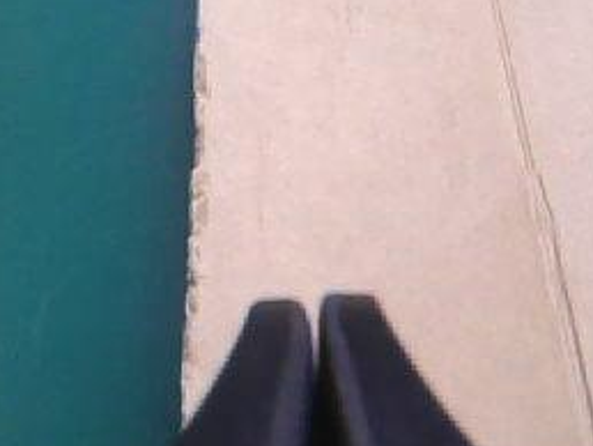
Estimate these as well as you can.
Question: From this vantage point, how far off is pixel (109, 327)? Measure in cm. Number only.
Answer: 30.5

Question: From this vantage point, how far off is pixel (44, 389)? Measure in cm. Number only.
Answer: 29.5

Question: From this vantage point, how far off is pixel (548, 419)? Measure in cm. Number only.
Answer: 28.2

Question: From this vantage point, how far off is pixel (525, 359)? Measure in cm. Number only.
Answer: 29.1

